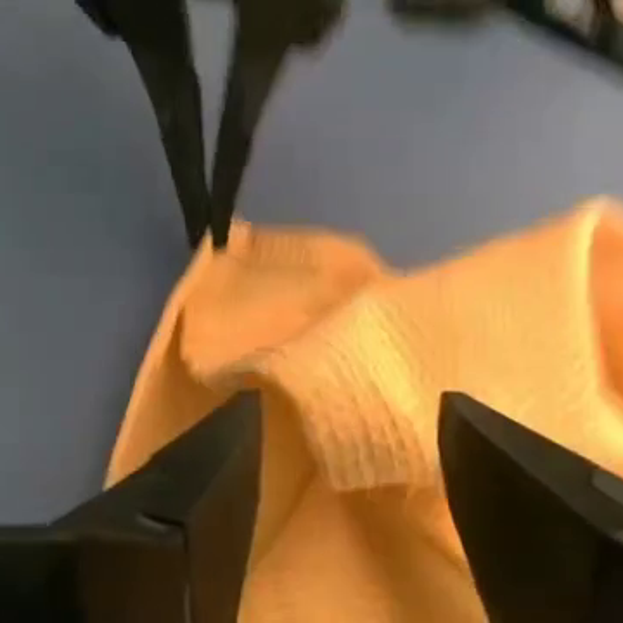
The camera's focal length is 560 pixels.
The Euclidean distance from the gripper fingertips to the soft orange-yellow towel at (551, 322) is 79 millimeters.
